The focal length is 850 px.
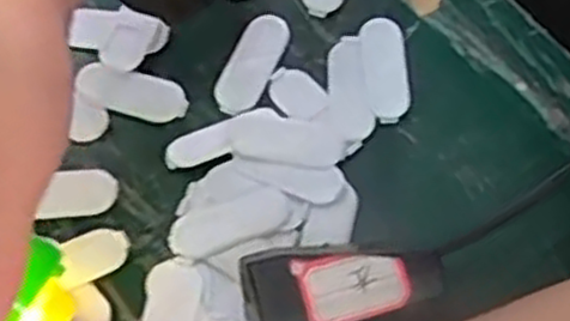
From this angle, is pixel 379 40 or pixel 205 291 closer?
pixel 205 291

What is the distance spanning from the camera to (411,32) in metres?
0.387

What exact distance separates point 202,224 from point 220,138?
39 millimetres

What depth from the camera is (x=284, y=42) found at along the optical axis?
38.6 centimetres

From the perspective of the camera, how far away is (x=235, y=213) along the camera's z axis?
13.93 inches

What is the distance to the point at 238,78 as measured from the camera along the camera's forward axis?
382 millimetres

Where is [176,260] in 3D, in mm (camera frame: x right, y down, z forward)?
(-43, 40, 349)

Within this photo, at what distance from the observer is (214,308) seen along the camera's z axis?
1.125 feet

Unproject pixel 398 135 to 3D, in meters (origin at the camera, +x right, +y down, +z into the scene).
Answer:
(0.050, -0.011, 0.371)

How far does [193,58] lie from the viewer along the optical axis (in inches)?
15.25

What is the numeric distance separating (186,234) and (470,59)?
0.149 m

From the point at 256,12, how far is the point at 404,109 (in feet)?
0.273

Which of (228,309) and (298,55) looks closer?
(228,309)

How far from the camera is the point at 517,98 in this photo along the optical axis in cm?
37.3

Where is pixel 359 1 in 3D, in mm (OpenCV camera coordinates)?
(35, -75, 393)

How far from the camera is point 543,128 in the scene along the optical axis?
0.367 m

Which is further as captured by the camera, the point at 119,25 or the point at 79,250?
the point at 119,25

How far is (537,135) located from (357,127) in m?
0.080

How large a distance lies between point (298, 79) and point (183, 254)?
9.3cm

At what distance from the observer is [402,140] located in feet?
1.215
